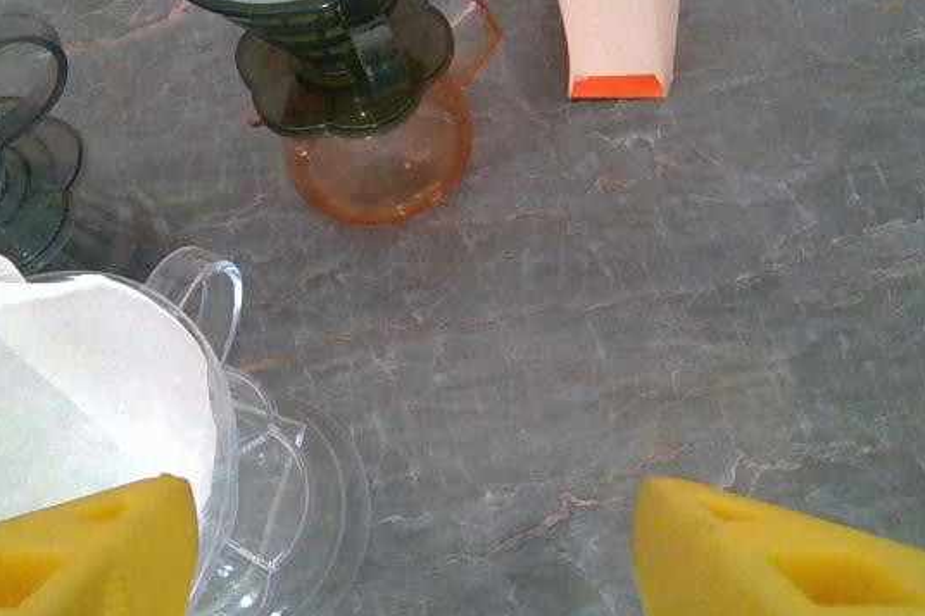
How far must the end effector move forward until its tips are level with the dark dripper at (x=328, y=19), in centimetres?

The dark dripper at (x=328, y=19): 16.8 centimetres.

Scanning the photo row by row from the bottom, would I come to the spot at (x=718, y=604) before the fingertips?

Yes.

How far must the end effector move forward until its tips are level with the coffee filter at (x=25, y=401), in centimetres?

The coffee filter at (x=25, y=401): 7.6 centimetres.

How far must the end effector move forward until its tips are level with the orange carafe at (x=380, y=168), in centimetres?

The orange carafe at (x=380, y=168): 27.8 centimetres.

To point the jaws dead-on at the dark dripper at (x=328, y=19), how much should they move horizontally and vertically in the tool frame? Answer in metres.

In the tool frame, pointing the fingers straight at the dark dripper at (x=328, y=19) calls for a shift of 0.028 metres left and 0.045 metres up.

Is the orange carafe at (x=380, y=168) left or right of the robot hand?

Pretty sure it's left.

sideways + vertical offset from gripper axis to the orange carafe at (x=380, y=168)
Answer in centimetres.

It's 1.8 centimetres left and 4.3 centimetres down in the gripper's frame.

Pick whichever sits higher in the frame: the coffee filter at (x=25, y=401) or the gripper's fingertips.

In the frame, the coffee filter at (x=25, y=401) appears higher than the gripper's fingertips.

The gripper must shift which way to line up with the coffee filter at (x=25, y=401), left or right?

From what I can see, left.

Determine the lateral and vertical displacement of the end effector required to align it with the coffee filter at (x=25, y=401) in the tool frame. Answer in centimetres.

To center the coffee filter at (x=25, y=401) on the tool axis, the gripper moves 10.4 centimetres left and 4.1 centimetres down.

